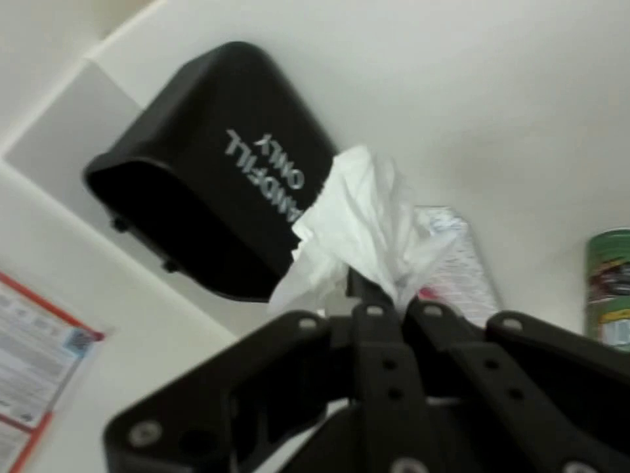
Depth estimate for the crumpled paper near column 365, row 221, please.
15.5 centimetres
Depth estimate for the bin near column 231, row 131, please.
36.8 centimetres
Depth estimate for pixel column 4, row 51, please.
45.2 centimetres
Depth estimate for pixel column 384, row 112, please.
42.9 centimetres
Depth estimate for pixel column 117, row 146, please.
35.7 centimetres
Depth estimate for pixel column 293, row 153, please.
42.0 centimetres
